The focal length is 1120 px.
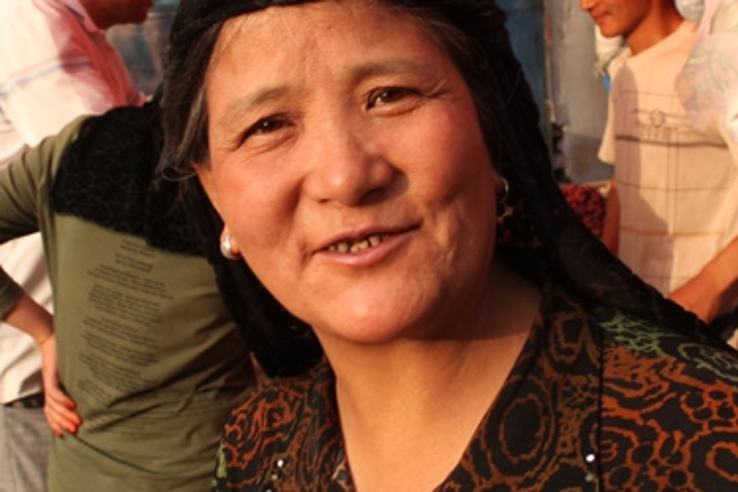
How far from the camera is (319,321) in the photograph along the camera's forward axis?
1206 mm

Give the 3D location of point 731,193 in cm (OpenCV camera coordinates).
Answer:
(104, -15, 320)

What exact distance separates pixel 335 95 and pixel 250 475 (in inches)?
22.4

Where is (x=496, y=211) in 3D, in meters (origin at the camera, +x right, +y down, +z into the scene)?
(0.15, -0.04, 1.30)

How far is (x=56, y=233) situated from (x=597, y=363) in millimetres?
1674

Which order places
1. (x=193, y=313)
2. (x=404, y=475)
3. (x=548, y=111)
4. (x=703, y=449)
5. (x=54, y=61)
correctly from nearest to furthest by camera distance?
(x=703, y=449) → (x=404, y=475) → (x=193, y=313) → (x=54, y=61) → (x=548, y=111)

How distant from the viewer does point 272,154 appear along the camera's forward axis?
120 centimetres

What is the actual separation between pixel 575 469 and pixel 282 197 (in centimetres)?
41

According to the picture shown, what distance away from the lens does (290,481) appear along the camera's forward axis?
138 cm

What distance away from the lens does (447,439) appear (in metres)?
1.28

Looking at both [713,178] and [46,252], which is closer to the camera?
[46,252]

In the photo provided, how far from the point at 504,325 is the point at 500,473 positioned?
0.19 metres

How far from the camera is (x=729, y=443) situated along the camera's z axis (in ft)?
3.51

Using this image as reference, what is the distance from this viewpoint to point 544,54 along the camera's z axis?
7.49 m

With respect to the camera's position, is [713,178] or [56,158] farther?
[713,178]

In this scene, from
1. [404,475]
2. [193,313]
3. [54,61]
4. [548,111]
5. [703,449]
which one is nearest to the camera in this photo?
[703,449]

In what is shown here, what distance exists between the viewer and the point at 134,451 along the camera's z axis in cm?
260

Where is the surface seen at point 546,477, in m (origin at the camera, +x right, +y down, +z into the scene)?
(0.18, 0.23, 1.14)

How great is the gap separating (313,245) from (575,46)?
6478 mm

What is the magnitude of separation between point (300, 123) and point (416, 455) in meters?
0.41

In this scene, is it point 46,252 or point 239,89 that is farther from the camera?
point 46,252

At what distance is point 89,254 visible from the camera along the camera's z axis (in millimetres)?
2481

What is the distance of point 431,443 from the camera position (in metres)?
1.29
